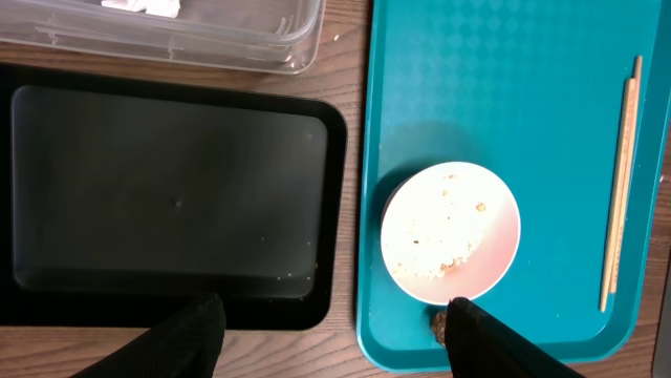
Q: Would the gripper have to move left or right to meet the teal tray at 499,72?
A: right
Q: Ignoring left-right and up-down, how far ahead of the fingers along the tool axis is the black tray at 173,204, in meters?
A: 0.182
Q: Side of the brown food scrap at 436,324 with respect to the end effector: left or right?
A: right
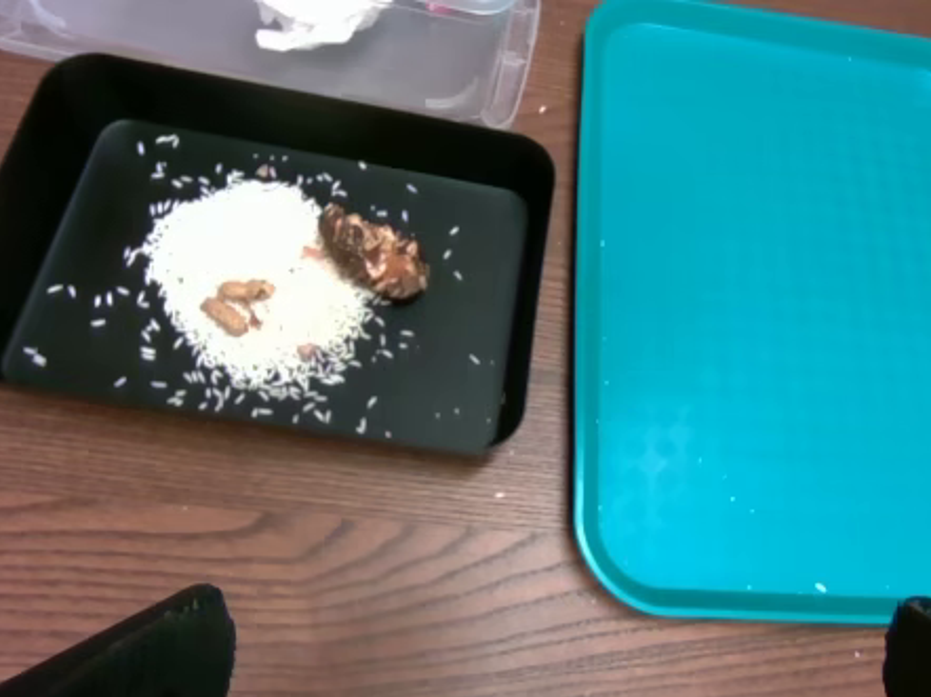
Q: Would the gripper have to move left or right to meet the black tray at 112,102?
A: left
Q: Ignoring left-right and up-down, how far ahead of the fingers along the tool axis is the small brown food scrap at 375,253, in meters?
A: 0.287
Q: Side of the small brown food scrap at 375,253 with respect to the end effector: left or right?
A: left
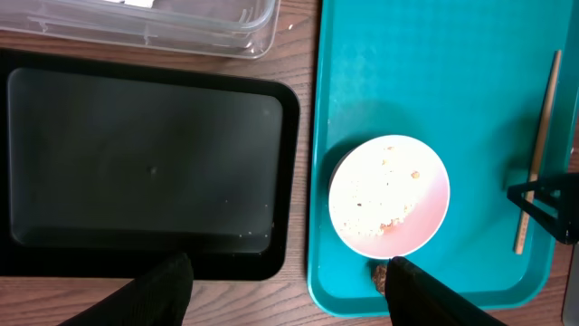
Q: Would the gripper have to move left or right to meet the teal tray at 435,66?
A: right
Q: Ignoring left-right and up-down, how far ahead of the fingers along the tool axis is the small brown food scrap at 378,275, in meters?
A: 0.164
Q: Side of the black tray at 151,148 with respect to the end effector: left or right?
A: left
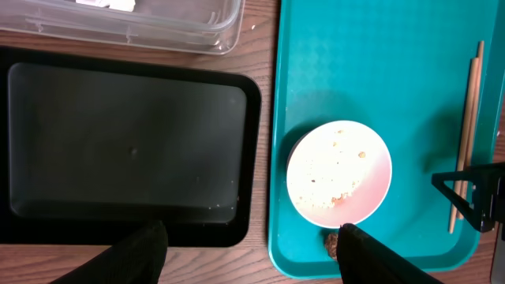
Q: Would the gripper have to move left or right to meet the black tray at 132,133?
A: left
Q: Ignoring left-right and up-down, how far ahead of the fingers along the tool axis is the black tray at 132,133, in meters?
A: 0.188
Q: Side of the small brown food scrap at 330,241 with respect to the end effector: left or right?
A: right
